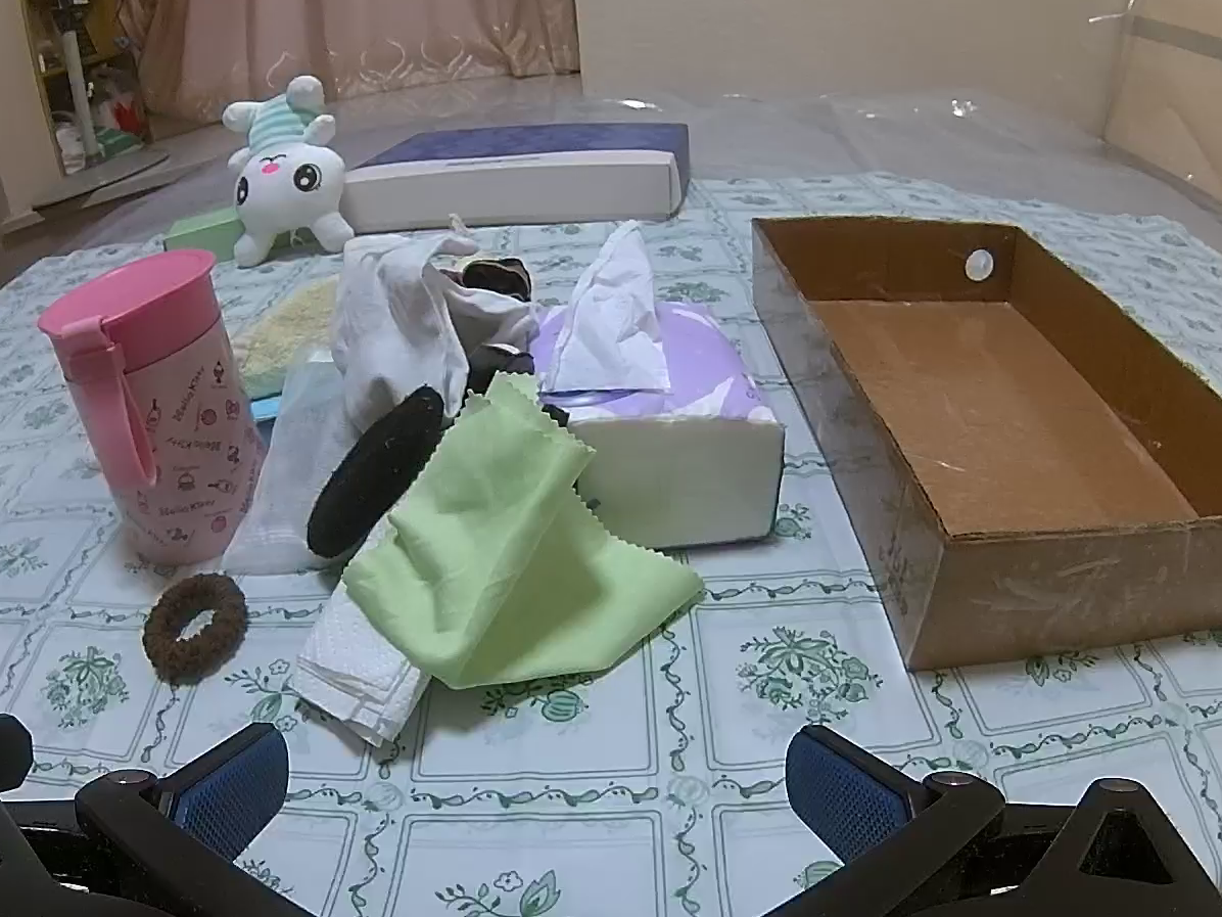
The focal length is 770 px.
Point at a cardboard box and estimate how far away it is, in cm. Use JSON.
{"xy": [1041, 479], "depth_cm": 32.9}
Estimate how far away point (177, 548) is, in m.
0.35
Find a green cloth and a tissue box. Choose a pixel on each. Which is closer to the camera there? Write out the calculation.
Green cloth: pixel (490, 576), depth ≈ 25.4 cm
Tissue box: pixel (690, 465), depth ≈ 29.2 cm
Depths: 25.4 < 29.2
Closer to the camera: green cloth
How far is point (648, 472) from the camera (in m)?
0.29
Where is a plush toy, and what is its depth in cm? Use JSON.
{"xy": [292, 179], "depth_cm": 64.9}
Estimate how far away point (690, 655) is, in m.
0.28
